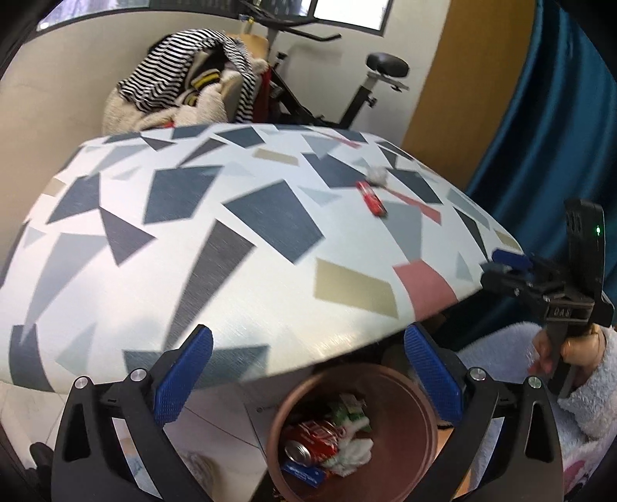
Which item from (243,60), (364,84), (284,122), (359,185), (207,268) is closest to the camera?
(207,268)

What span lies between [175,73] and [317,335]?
909 millimetres

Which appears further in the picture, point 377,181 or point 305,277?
point 377,181

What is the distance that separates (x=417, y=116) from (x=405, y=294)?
2.275 ft

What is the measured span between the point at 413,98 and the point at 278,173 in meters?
1.144

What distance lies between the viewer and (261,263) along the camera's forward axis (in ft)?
0.730

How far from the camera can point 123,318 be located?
0.149 meters

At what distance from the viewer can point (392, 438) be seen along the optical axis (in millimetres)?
343

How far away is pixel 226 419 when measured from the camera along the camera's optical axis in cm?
47.6

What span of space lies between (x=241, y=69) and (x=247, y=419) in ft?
3.448

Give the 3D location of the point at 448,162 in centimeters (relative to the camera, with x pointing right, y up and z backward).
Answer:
(49.1, 32.7, -67.4)

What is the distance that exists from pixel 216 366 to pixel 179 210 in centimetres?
19.1

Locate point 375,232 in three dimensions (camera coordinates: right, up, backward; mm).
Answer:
(87, 31, -295)

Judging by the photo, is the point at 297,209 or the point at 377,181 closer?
the point at 297,209

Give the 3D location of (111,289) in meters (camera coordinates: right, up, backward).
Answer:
(-0.179, -0.030, -0.162)

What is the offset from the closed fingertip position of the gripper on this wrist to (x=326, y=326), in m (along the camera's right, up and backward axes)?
(0.017, -0.023, -0.061)

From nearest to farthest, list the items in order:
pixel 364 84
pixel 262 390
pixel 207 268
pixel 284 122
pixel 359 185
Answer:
pixel 207 268 < pixel 359 185 < pixel 262 390 < pixel 364 84 < pixel 284 122

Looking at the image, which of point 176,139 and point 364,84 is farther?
point 364,84

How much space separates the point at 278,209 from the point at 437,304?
0.222 m

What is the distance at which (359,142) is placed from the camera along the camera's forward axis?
1.915 ft

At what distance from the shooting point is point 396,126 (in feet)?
3.666

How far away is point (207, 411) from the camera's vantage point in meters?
0.478

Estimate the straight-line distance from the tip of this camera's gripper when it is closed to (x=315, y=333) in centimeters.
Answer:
6.2

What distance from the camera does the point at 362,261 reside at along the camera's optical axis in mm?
253

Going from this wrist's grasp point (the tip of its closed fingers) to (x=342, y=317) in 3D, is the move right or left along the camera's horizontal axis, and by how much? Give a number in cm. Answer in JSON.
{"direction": "right", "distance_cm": 3.1}

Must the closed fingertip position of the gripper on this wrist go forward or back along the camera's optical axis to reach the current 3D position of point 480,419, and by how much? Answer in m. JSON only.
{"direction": "back", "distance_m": 0.089}

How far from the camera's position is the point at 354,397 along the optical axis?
401 mm
